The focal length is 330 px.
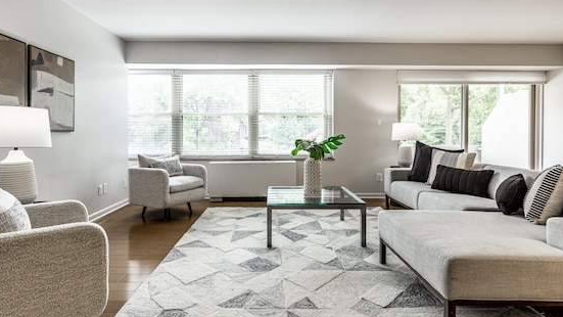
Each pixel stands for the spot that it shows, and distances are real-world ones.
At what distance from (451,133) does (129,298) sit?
535 centimetres

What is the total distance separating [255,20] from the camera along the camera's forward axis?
13.6 feet

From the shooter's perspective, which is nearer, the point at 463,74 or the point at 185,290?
the point at 185,290

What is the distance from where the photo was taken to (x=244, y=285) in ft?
7.05

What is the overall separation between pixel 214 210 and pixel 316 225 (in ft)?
5.06

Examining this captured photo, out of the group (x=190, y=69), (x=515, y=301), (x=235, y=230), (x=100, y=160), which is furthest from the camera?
(x=190, y=69)

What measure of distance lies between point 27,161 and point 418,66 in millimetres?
5068

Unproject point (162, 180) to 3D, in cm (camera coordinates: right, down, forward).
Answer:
(-138, 26, 384)

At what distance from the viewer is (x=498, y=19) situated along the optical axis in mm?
4112

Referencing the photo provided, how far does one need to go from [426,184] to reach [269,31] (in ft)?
9.44

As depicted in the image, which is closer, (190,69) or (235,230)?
(235,230)

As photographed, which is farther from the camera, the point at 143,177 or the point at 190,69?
the point at 190,69

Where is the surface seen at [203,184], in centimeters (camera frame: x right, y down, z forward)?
(-105, 35, 446)

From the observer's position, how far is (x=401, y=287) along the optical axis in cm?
211

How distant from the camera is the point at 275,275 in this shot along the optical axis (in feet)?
7.59

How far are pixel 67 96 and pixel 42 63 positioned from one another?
0.47 metres

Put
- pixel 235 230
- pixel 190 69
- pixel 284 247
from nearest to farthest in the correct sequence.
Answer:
pixel 284 247
pixel 235 230
pixel 190 69

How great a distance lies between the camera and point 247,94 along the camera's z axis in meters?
5.45

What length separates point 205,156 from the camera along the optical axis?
5.42 meters

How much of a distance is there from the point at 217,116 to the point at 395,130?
9.28ft

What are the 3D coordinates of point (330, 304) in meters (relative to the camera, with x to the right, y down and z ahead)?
(0.28, 0.84, 1.91)

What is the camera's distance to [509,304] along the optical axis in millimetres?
1555

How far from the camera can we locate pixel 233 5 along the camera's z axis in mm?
3648
